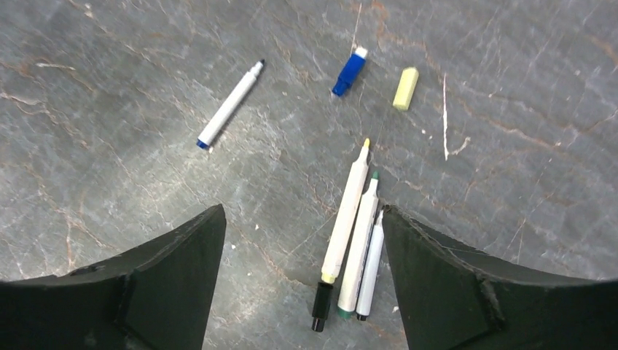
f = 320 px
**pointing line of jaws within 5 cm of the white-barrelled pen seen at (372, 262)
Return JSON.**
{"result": false}

